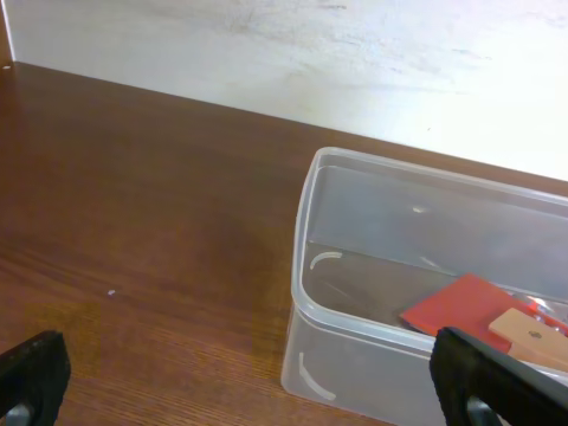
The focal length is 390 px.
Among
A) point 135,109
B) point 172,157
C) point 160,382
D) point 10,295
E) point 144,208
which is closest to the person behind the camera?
point 160,382

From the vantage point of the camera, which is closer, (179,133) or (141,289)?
(141,289)

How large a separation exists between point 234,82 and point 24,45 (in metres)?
0.388

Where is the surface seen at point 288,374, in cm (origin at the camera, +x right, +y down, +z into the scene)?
(0.2, 10.5, 25.0)

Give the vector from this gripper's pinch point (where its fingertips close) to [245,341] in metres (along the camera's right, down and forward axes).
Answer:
(-0.020, 0.061, 0.187)

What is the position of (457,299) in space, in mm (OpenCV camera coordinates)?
(147, 74, 339)

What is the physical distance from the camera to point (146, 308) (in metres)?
0.289

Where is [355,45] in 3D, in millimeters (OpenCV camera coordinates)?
(100, -237, 552)

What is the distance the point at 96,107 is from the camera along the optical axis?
22.03 inches

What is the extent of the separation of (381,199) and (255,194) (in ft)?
0.492

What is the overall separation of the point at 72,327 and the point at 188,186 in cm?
20.6

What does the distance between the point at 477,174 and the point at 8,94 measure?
711 mm

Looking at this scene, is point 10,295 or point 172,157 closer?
point 10,295

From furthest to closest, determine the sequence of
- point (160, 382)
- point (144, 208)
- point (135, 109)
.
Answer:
point (135, 109) → point (144, 208) → point (160, 382)

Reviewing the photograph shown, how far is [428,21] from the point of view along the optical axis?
521mm

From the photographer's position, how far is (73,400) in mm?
224

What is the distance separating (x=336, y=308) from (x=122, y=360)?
0.171m

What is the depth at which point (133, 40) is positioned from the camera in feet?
1.971

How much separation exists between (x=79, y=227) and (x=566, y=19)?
61.1 centimetres

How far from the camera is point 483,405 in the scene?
8.6 centimetres

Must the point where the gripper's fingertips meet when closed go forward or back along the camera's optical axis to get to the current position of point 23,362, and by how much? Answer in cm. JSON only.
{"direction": "back", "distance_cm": 2.2}

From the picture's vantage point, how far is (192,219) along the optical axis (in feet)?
1.263

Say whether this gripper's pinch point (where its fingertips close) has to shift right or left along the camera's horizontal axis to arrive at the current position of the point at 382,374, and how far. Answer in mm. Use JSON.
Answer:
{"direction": "right", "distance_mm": 67}

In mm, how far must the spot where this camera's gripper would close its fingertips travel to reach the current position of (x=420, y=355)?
154

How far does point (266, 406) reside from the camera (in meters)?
0.246

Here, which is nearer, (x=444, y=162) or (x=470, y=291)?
(x=470, y=291)

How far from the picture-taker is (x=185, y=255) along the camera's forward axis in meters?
0.343
